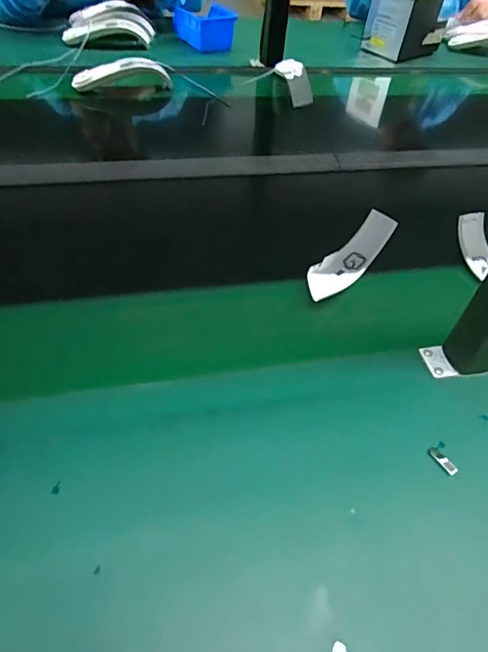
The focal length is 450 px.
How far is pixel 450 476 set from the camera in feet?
1.345

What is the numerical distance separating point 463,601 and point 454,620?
0.054ft

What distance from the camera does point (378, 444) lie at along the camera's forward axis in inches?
16.55

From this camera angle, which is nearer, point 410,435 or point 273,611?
point 273,611

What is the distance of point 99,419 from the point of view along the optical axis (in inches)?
16.28

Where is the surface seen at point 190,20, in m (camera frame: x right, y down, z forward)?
(-0.136, -0.770, 1.131)

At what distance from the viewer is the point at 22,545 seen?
35.3cm

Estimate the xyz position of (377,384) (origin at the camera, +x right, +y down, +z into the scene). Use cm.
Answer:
(13.8, 6.1, 46.3)

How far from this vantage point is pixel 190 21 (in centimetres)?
113.2

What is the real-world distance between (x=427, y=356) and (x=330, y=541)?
23.9cm

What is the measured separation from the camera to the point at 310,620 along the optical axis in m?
0.333

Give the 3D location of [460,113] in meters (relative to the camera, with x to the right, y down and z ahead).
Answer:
(0.862, -0.846, 1.786)

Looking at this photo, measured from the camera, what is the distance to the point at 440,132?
1.803 metres

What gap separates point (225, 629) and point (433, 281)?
1.552 feet

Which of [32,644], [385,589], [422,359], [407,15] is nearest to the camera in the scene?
[32,644]

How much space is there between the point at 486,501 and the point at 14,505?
407 millimetres

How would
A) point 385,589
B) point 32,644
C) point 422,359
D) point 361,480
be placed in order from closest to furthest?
point 32,644 → point 385,589 → point 361,480 → point 422,359

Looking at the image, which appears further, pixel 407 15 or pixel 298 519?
pixel 407 15

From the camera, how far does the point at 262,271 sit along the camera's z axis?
3.557 feet

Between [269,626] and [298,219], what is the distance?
854mm

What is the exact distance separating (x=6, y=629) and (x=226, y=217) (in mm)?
837

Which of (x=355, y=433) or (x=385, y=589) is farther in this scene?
(x=355, y=433)

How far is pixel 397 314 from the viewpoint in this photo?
0.550 m
